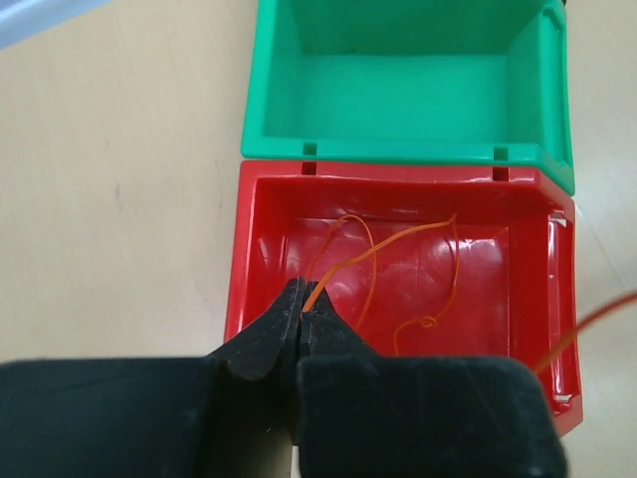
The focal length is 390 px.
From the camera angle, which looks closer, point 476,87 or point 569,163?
point 569,163

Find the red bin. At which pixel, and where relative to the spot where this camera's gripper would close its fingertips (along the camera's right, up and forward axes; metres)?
(237, 261), offset (-0.034, 0.008, 0.035)

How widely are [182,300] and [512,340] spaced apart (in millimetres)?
213

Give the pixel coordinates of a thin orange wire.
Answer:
(383,244)

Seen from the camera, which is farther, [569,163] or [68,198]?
[68,198]

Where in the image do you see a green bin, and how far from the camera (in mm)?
[398,149], 184 mm

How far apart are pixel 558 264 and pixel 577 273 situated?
0.174 feet

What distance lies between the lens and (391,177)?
18.3 centimetres

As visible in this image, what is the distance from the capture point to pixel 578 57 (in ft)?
0.865

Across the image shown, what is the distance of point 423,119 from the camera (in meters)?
0.265

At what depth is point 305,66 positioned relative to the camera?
0.276 meters

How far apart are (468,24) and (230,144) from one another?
0.175m

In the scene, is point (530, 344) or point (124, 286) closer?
point (530, 344)

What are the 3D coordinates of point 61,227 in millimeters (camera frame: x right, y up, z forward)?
(-190, 12, 282)

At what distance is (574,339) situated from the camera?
0.662 ft

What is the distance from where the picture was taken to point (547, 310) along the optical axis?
0.654 ft

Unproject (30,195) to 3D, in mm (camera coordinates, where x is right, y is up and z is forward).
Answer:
(-218, 37, 289)

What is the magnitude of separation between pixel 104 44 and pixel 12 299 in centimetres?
20.5

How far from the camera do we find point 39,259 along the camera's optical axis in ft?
0.918

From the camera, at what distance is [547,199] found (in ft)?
0.625
